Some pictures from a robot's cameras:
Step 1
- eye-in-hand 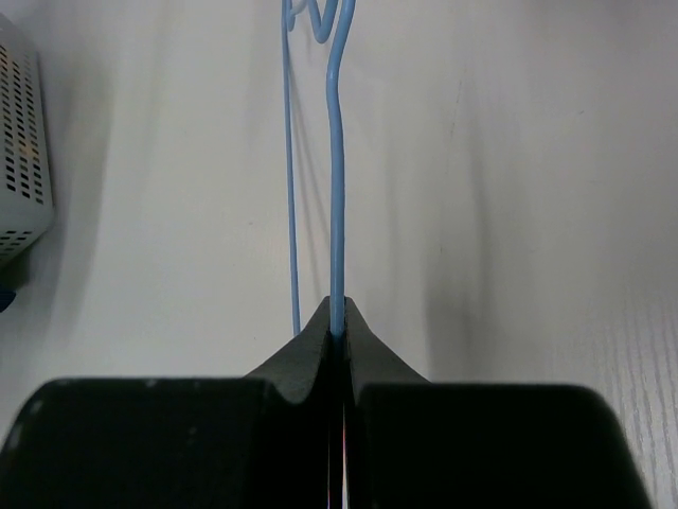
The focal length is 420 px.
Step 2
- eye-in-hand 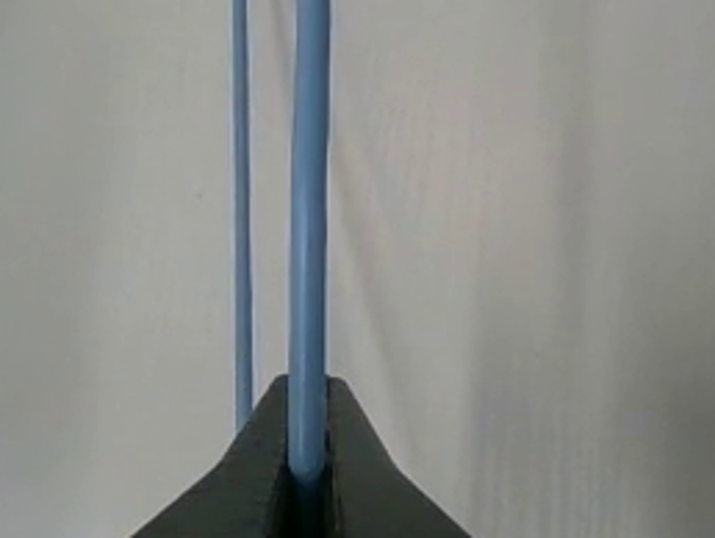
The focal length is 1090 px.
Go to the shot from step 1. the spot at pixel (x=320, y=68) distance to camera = 284 millimeters
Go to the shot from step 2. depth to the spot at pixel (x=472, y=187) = 239 millimeters
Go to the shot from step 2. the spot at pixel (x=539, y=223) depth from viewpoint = 228 millimeters
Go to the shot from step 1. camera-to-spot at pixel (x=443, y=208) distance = 225 millimeters
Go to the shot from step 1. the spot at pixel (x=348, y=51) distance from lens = 276 millimeters
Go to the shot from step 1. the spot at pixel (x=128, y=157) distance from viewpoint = 364 millimeters
